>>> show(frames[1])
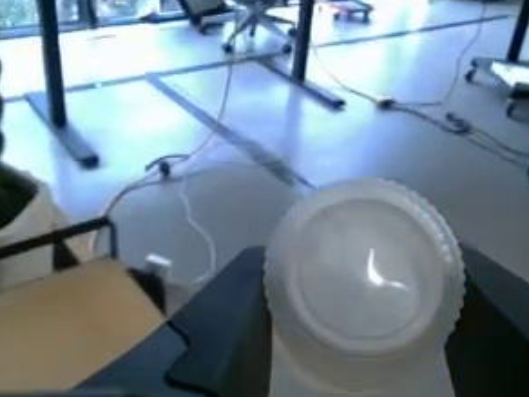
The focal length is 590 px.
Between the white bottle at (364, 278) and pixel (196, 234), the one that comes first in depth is the white bottle at (364, 278).
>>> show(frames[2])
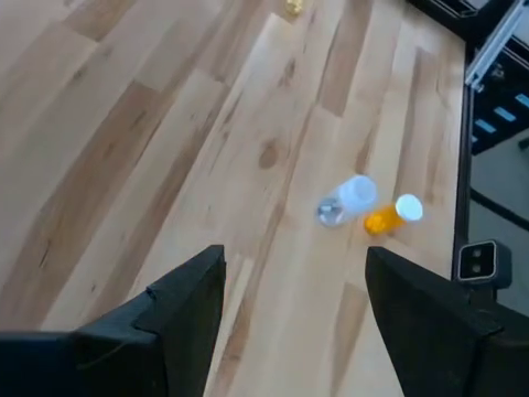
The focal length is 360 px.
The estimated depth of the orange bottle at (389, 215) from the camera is 0.35 m.
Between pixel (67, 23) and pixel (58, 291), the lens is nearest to pixel (58, 291).
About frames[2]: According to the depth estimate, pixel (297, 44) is 0.46 m from the camera.
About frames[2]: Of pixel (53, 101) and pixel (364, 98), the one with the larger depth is pixel (364, 98).
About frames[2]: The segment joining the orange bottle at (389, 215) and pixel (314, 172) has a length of 0.09 m.
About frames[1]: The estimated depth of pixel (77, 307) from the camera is 0.39 m.
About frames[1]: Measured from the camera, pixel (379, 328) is 0.09 m away.
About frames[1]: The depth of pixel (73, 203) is 2.21 m.
